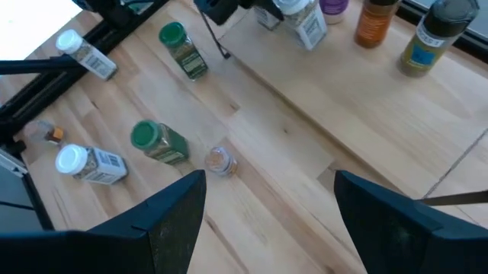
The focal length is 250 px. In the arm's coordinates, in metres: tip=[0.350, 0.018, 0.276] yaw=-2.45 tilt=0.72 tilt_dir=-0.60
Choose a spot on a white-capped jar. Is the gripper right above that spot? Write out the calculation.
White-capped jar: pixel (95, 166)
Going straight down, the gripper lands at: (299, 211)
Offset right in the image ≈ -0.309 m
Offset up in the image ≈ 0.065 m
Image right, in the arm's axes = (cos(yaw), sin(yaw)) = (cos(-2.45), sin(-2.45)) = (-0.770, -0.638)
Image up, in the arm's axes = (-sin(yaw), cos(yaw)) = (0.638, -0.770)
Move = offset right × image right + offset up × image up = -0.309 × (-0.770, -0.638) + 0.065 × (0.638, -0.770) = (0.279, 0.147) m
New position = tip + move = (0.350, 0.018) + (0.279, 0.147) = (0.629, 0.165) m
Distance to move = √(0.279² + 0.147²) = 0.315 m
Lined up (within 0.02 m)? 0.315 ≥ 0.02, so no
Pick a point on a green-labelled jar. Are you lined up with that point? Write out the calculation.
Green-labelled jar: pixel (163, 144)
Going straight down, the gripper lands at: (299, 211)
Offset right in the image ≈ -0.185 m
Offset up in the image ≈ 0.089 m
Image right, in the arm's axes = (cos(yaw), sin(yaw)) = (cos(-2.45), sin(-2.45)) = (-0.770, -0.638)
Image up, in the arm's axes = (-sin(yaw), cos(yaw)) = (0.638, -0.770)
Move = offset right × image right + offset up × image up = -0.185 × (-0.770, -0.638) + 0.089 × (0.638, -0.770) = (0.199, 0.050) m
New position = tip + move = (0.350, 0.018) + (0.199, 0.050) = (0.549, 0.068) m
Distance to move = √(0.199² + 0.050²) = 0.205 m
Lined up (within 0.02 m)? 0.205 ≥ 0.02, so no
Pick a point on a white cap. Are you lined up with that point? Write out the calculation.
White cap: pixel (72, 158)
Going straight down, the gripper lands at: (299, 211)
Offset right in the image ≈ -0.324 m
Offset up in the image ≈ 0.071 m
Image right, in the arm's axes = (cos(yaw), sin(yaw)) = (cos(-2.45), sin(-2.45)) = (-0.770, -0.638)
Image up, in the arm's axes = (-sin(yaw), cos(yaw)) = (0.638, -0.770)
Move = offset right × image right + offset up × image up = -0.324 × (-0.770, -0.638) + 0.071 × (0.638, -0.770) = (0.295, 0.152) m
New position = tip + move = (0.350, 0.018) + (0.295, 0.152) = (0.645, 0.170) m
Distance to move = √(0.295² + 0.152²) = 0.332 m
Lined up (within 0.02 m)? 0.332 ≥ 0.02, so no
